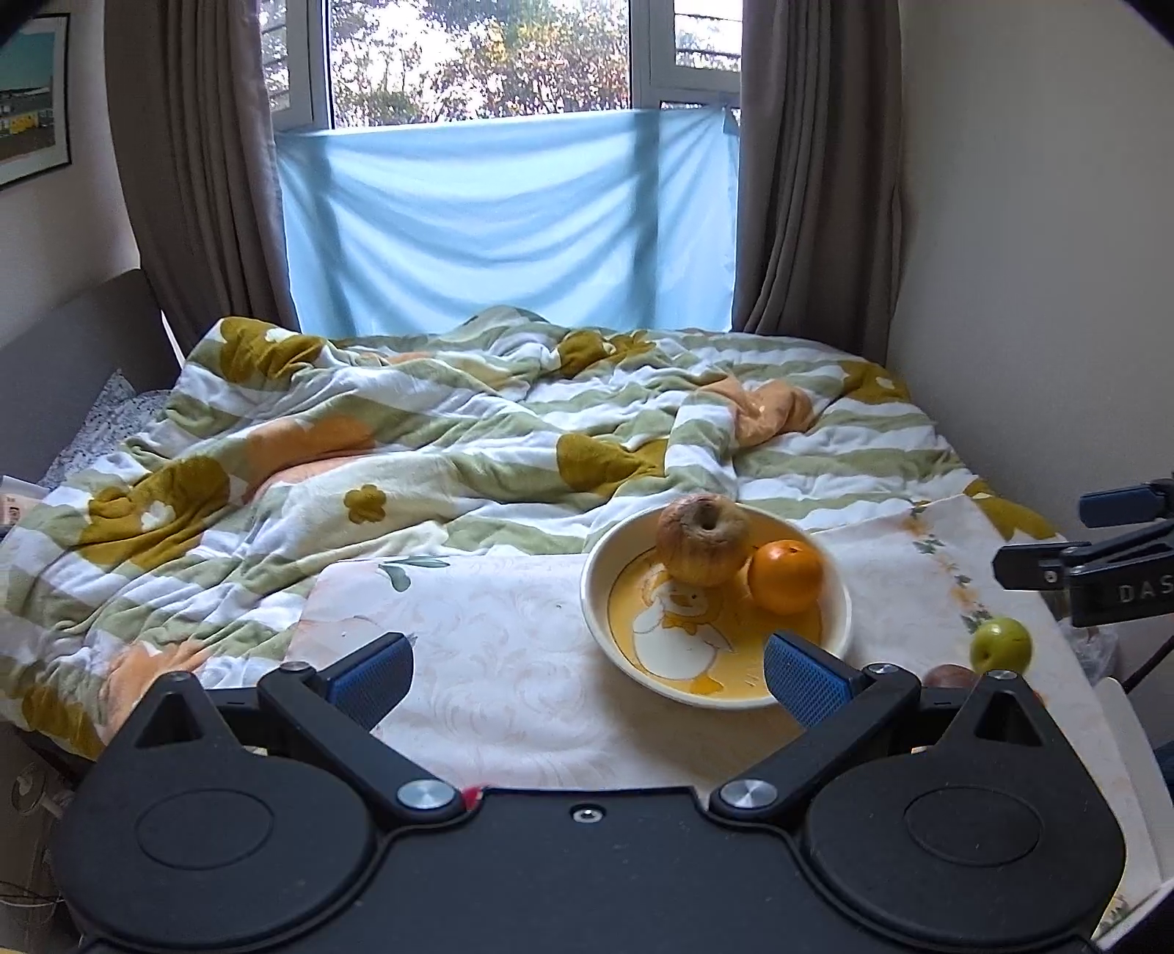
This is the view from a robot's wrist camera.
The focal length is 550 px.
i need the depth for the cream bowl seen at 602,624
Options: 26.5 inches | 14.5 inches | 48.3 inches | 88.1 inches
14.5 inches
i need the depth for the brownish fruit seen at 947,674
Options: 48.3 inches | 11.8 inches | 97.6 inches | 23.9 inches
11.8 inches
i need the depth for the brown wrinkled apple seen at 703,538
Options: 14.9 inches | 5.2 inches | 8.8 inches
14.9 inches
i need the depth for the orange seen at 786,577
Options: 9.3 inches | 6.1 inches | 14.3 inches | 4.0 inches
14.3 inches
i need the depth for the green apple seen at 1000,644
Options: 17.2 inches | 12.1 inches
12.1 inches
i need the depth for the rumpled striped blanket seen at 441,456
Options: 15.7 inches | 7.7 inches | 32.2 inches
32.2 inches
